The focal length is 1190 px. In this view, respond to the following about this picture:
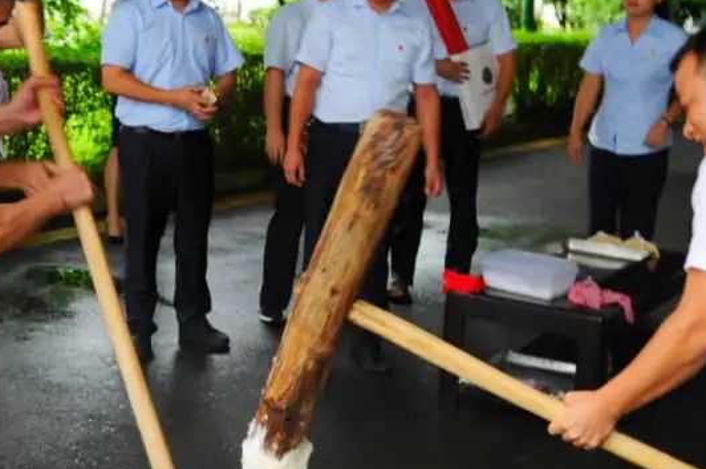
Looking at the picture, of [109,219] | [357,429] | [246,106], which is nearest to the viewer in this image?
[357,429]

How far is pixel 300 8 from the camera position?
251 inches

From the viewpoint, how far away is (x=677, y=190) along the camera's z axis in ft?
36.9

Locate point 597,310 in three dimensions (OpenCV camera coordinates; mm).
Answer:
(971, 303, 4841)

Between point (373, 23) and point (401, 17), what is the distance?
5.5 inches

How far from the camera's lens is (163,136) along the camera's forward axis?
539 centimetres

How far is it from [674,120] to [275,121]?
197cm

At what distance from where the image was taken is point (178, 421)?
4.76 m

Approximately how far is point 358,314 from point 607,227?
396 cm

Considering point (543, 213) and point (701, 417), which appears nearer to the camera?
point (701, 417)

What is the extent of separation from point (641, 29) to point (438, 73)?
1.05m

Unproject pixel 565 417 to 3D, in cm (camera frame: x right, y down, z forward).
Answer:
(42, 37, 241)

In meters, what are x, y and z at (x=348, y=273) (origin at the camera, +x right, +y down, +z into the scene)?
(-0.01, 0.08, 2.53)

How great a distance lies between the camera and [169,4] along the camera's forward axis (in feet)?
17.7

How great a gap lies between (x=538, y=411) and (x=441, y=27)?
4301 millimetres

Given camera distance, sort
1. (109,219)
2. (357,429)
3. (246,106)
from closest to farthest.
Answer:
(357,429), (109,219), (246,106)

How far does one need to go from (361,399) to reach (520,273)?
2.85 ft

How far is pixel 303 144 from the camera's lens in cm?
584

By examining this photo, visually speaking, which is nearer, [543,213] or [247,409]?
[247,409]

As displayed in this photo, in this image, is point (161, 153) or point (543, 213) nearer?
point (161, 153)

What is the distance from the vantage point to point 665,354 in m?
2.26

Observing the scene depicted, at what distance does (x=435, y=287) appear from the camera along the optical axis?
23.5 feet

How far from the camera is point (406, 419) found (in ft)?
16.1
